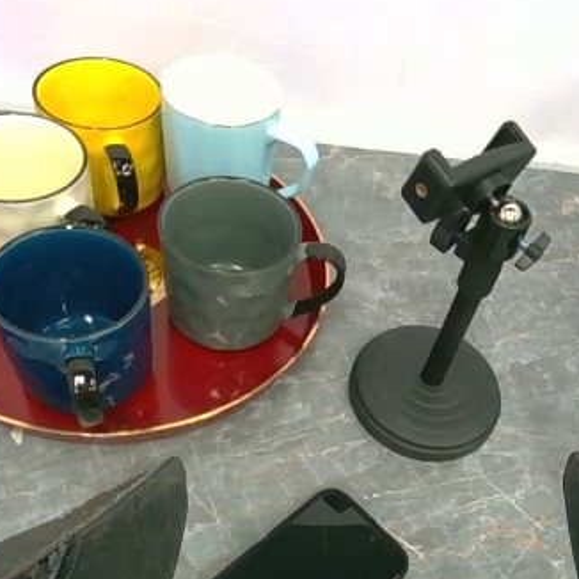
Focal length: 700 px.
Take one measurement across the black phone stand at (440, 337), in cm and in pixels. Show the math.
True size ≈ 21.4 cm
Edge pixels: (408, 455), (500, 128)
Size in the image = sqrt((500 - 408)^2 + (455 - 128)^2) = 340 px
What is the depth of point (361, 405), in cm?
48.2
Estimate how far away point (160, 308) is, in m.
0.501
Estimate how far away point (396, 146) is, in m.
0.701
